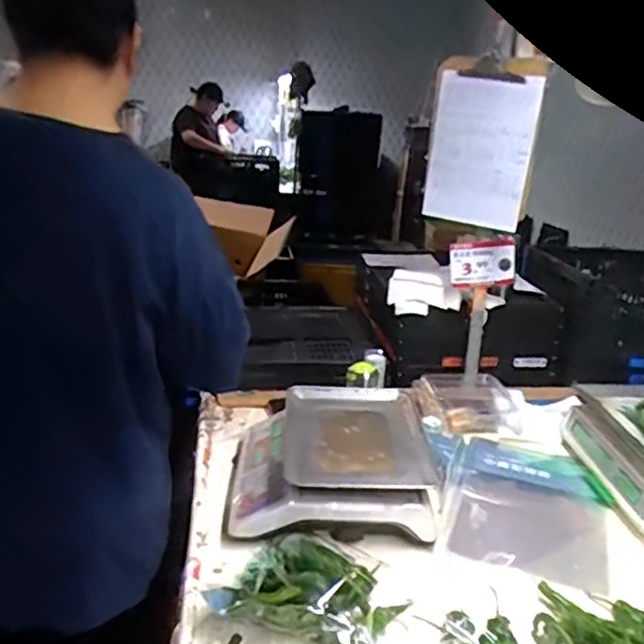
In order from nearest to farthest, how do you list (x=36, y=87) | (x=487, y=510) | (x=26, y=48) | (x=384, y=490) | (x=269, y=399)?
(x=26, y=48) < (x=36, y=87) < (x=384, y=490) < (x=487, y=510) < (x=269, y=399)

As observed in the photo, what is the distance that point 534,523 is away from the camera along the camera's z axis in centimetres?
106.3

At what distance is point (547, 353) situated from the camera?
4.903ft

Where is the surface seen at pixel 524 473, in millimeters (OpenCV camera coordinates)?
(371, 276, 1180)

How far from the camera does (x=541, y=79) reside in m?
1.18

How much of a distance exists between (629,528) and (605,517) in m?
0.04

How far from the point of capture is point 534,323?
1.47m

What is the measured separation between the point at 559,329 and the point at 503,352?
0.525 ft

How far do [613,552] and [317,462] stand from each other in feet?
1.54

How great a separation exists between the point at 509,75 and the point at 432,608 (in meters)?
0.93

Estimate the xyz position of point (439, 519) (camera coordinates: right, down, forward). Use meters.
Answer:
(0.185, 0.312, 1.017)

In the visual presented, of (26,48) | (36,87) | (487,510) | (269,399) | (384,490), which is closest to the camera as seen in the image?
(26,48)

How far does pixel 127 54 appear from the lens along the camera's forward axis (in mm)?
842

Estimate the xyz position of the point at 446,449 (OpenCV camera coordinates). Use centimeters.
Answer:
(22.6, 23.1, 116.7)

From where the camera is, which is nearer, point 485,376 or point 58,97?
point 58,97

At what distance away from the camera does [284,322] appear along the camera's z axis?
157.8 cm

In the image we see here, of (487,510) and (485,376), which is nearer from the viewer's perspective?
(487,510)

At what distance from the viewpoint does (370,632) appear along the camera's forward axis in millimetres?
775

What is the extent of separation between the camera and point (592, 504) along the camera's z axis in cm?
109.5

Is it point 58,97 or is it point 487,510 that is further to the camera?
point 487,510

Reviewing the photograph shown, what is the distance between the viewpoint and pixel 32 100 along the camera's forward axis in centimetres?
81.9

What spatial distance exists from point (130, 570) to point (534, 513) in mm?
658

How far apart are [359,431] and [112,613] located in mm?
466
